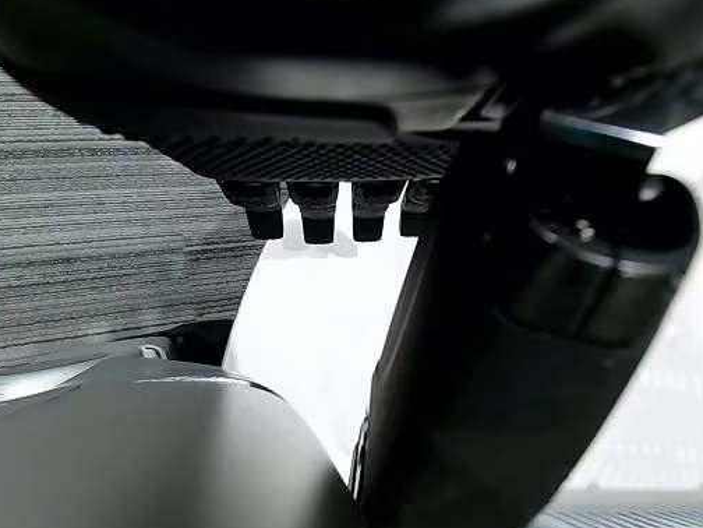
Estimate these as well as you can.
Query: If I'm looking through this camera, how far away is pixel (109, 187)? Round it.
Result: It's roughly 29 inches from the lens.
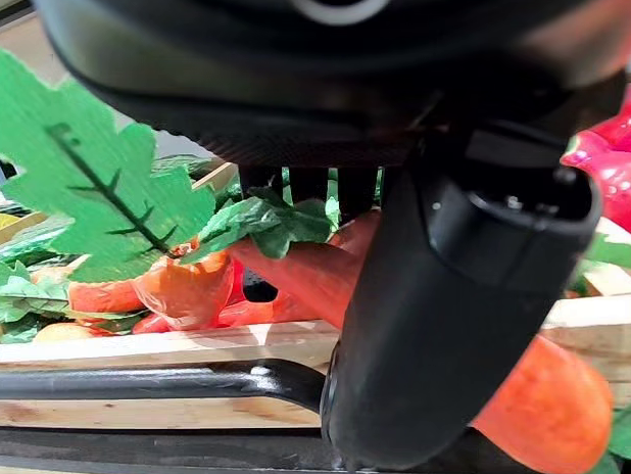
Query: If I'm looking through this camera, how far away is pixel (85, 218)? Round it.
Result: It's roughly 4 inches from the lens.
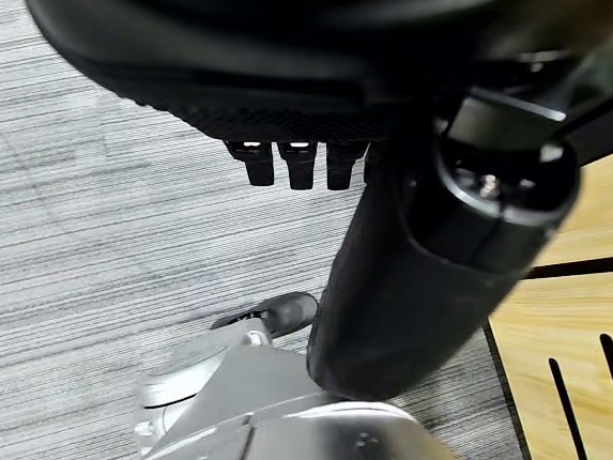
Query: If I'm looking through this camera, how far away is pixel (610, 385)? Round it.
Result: It's roughly 15 inches from the lens.
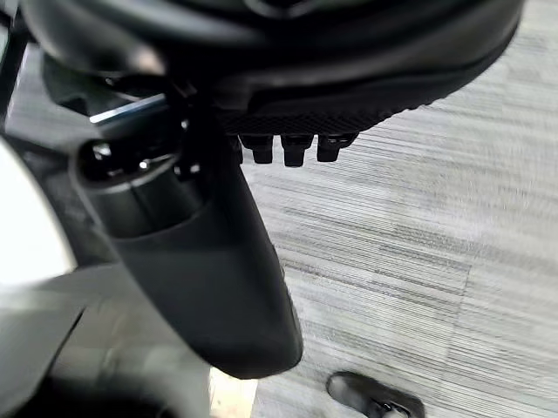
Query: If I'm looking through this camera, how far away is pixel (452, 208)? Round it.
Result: It's roughly 22 inches from the lens.
